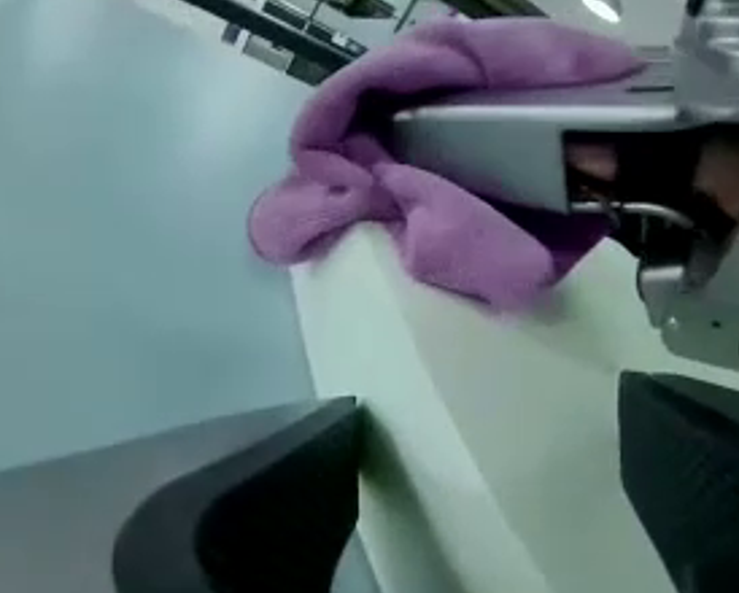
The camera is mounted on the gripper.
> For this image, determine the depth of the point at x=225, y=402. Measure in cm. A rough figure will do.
16 cm, roughly.
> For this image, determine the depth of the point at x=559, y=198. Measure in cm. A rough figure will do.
10 cm, roughly.
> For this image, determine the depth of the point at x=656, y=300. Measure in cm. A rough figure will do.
11 cm, roughly.
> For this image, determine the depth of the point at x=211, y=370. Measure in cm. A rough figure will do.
16 cm, roughly.
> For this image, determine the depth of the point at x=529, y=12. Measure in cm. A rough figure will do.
51 cm, roughly.
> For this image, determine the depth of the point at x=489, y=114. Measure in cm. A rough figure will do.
10 cm, roughly.
